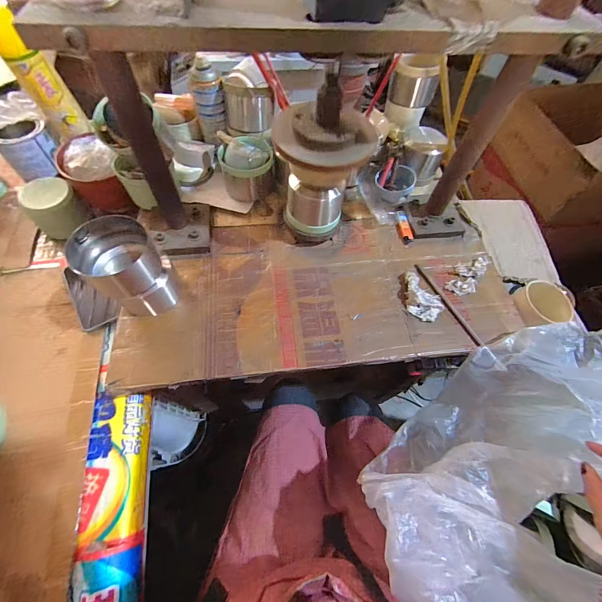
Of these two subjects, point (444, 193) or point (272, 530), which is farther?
point (444, 193)

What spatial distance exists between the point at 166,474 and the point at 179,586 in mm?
281

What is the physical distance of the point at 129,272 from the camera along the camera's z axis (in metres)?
0.420

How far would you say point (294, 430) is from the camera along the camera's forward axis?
1.933ft

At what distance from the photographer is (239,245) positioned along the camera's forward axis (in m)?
0.581

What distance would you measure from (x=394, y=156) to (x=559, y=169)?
1.102m

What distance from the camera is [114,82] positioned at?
34.1 cm

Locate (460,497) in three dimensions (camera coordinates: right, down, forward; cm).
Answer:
(20.2, 24.9, 37.2)

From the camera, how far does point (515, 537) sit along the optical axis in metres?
0.340

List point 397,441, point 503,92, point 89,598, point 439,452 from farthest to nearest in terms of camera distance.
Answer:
1. point 397,441
2. point 439,452
3. point 503,92
4. point 89,598

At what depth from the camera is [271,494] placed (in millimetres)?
514

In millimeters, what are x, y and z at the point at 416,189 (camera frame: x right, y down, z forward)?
(271, -261, 685)

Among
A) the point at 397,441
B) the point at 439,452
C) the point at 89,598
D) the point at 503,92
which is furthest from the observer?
the point at 397,441

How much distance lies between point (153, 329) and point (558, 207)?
1697 millimetres

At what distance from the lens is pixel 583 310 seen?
137.5 centimetres

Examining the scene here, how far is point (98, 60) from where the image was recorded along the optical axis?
318 mm

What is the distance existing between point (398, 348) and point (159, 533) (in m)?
0.892

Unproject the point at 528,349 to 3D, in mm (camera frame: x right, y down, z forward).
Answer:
(372, 80, 479)

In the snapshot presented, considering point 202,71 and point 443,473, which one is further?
point 202,71

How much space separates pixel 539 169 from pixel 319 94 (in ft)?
4.946

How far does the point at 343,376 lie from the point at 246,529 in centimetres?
64.7

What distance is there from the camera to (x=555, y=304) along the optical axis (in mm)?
576
